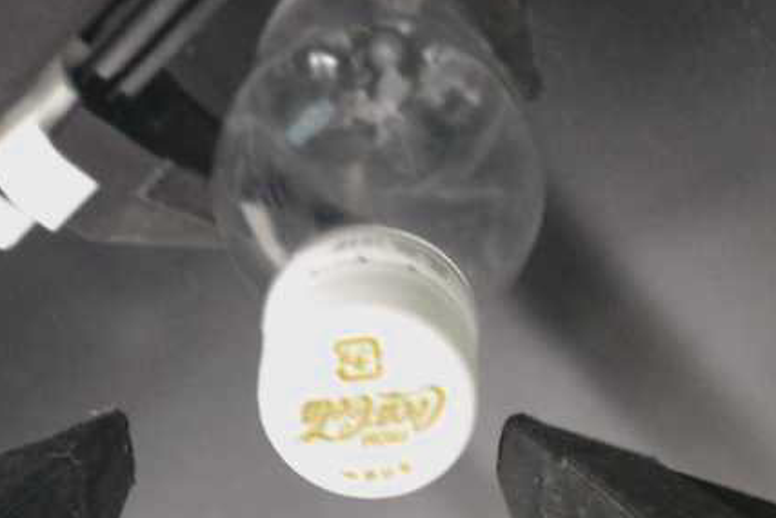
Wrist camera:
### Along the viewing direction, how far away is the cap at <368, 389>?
16.1 cm.

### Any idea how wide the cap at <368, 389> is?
2.9 cm.

